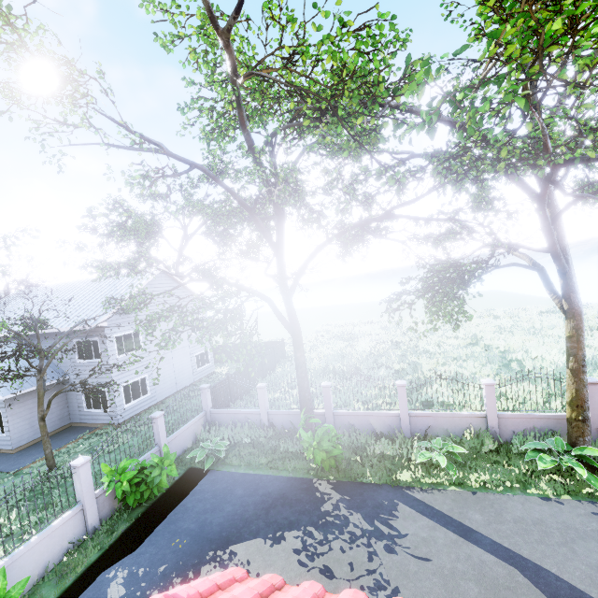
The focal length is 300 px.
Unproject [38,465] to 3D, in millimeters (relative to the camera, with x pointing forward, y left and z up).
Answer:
(14016, 12198, -7818)

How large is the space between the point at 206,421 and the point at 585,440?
1560cm

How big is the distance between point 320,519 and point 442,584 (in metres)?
3.55

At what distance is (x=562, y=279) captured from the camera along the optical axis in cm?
1009

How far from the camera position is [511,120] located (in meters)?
4.35

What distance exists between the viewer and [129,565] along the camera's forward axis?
8.41 m

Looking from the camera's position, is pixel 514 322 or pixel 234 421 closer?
pixel 234 421

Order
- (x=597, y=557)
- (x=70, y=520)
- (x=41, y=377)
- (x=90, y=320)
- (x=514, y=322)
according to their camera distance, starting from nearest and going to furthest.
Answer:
(x=597, y=557) → (x=70, y=520) → (x=41, y=377) → (x=90, y=320) → (x=514, y=322)

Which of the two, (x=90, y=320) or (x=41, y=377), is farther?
(x=90, y=320)

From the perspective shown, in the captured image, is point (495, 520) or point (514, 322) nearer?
point (495, 520)

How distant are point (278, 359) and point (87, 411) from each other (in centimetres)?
1379

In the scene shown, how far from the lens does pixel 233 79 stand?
25.5 feet

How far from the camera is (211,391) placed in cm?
1575

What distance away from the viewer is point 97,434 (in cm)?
1708

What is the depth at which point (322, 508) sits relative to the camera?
9.65m

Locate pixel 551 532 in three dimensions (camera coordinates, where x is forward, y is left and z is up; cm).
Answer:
(789, -667, -615)

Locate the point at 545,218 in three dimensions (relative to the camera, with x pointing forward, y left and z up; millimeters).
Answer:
(8516, -7012, 2302)

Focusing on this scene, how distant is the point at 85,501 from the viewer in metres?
9.42

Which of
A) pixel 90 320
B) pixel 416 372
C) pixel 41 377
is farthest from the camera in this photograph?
pixel 416 372

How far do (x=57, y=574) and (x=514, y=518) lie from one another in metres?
12.9

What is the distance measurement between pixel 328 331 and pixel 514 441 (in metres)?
29.9

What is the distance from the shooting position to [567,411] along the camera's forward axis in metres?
10.3

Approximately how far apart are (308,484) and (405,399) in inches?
205
